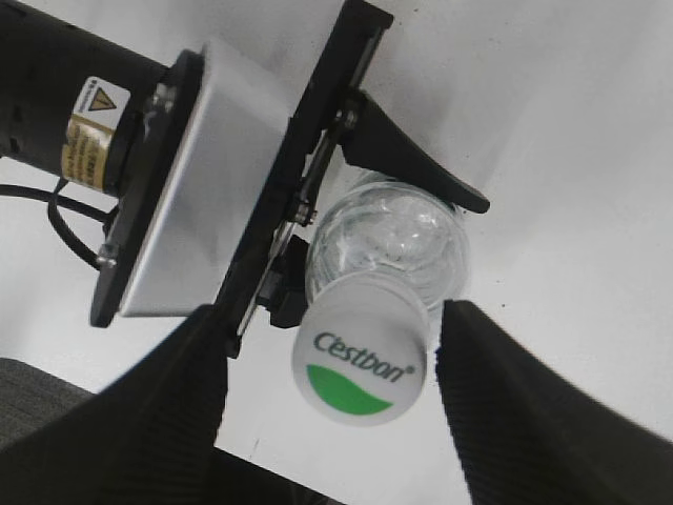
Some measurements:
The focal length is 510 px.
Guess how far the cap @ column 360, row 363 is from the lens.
It's about 118 mm away.

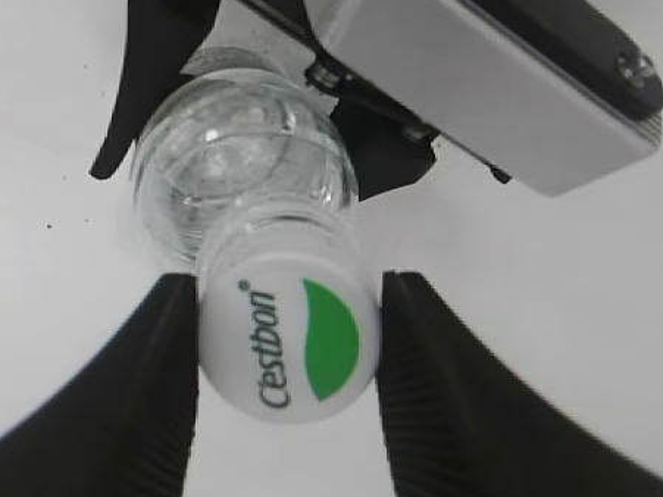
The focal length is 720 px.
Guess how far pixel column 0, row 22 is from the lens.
It's about 249 mm away.

